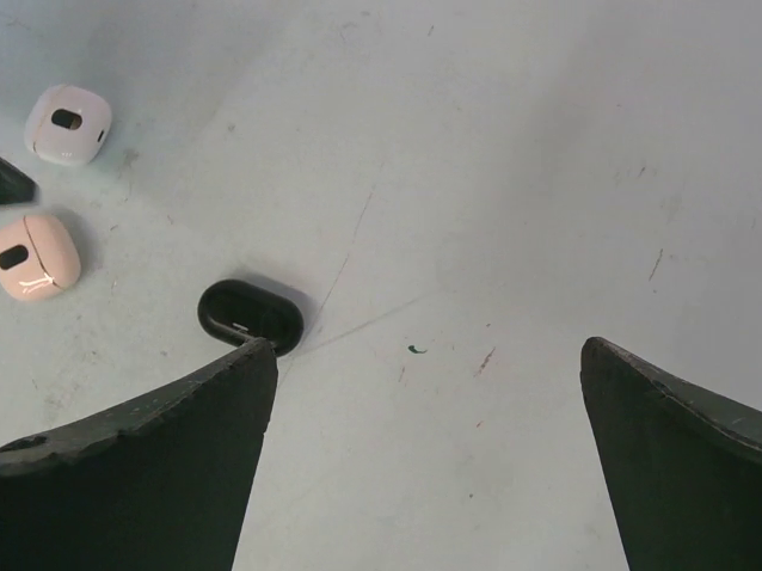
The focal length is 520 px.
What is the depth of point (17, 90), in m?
0.359
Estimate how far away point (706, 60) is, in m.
0.397
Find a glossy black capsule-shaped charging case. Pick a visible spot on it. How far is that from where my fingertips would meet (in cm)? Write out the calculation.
Where the fingertips would meet: pixel (425, 349), depth ≈ 14.9 cm
Glossy black capsule-shaped charging case: pixel (246, 313), depth ≈ 31.5 cm
Ahead = object depth − fingertip depth = 31.5 − 14.9 = 16.6 cm
Right of the fingertips ≈ -11.0 cm
Down from the fingertips ≈ -0.2 cm
Straight-line distance = √(ahead² + right² + down²) = √(16.6² + (-11.0)² + (-0.2)²) = 19.9 cm
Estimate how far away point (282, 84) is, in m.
0.372
